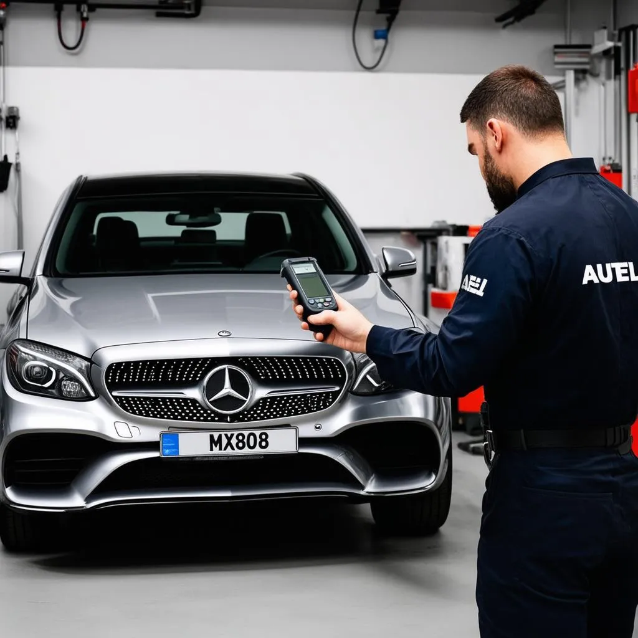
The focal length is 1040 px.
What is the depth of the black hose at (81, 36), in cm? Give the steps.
Endpoints: (79, 6), (79, 50)
Actual size ≈ 34.5 cm
Size in the image = 50 − 6 = 44 px
Depth = focal length × actual size / size in the image = 1040 × 34.5 / 44 = 815.5 cm
